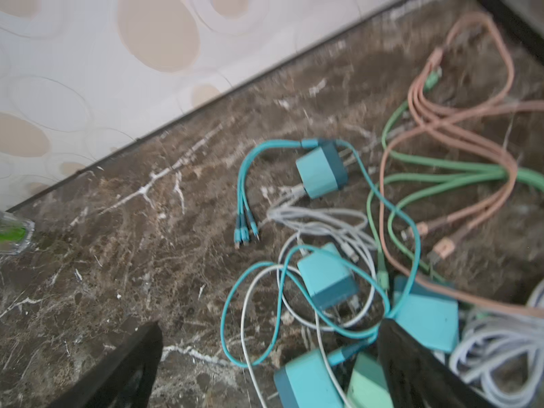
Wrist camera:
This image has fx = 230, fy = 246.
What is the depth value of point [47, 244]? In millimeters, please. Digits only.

410

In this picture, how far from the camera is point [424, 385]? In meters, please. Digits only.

0.068

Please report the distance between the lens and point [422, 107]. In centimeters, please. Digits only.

24.8

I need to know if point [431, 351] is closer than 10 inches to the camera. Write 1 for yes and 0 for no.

1

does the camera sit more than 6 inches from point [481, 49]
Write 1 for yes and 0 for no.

1

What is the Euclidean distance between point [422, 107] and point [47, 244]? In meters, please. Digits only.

0.620

